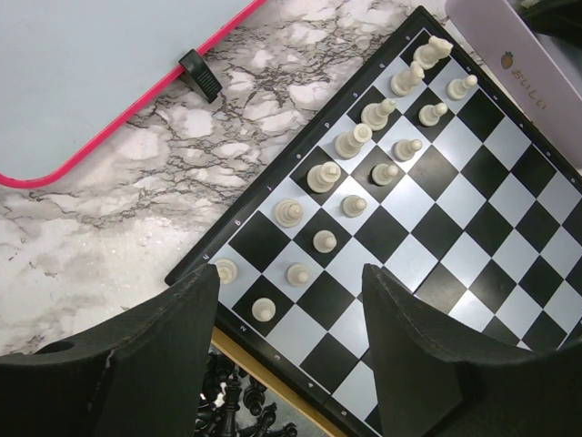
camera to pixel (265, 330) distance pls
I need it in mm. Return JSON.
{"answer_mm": 275}
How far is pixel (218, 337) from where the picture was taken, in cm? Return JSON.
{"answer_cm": 25.2}
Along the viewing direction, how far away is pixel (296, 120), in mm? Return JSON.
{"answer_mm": 300}
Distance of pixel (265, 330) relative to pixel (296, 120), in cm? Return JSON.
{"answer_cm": 15.6}
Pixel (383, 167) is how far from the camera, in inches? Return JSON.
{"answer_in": 11.0}
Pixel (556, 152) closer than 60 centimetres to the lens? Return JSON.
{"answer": true}
